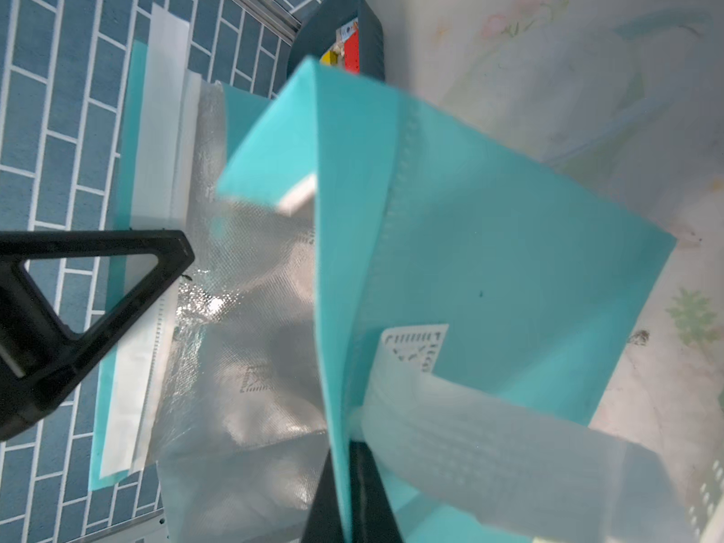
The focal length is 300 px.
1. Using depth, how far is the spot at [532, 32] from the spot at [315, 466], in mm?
434 mm
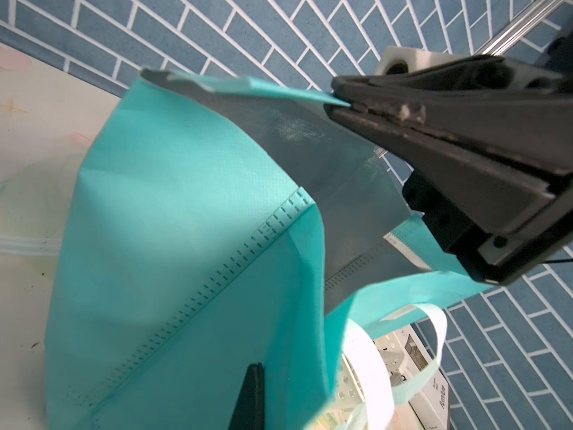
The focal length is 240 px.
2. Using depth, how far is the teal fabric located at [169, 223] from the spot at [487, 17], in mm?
862 mm
